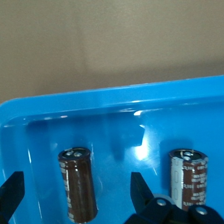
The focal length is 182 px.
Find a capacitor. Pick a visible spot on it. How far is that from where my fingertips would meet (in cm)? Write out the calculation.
Where the fingertips would meet: pixel (77, 182), depth ≈ 16.4 cm
Capacitor: pixel (78, 184), depth ≈ 15.1 cm
Ahead = object depth − fingertip depth = 15.1 − 16.4 = -1.3 cm
Right of the fingertips ≈ 0.1 cm
Down from the fingertips ≈ -0.4 cm
Distance = √(ahead² + right² + down²) = √((-1.3)² + 0.1² + (-0.4)²) = 1.4 cm
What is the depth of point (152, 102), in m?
0.135
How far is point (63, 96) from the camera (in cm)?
13.8
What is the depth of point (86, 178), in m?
0.153
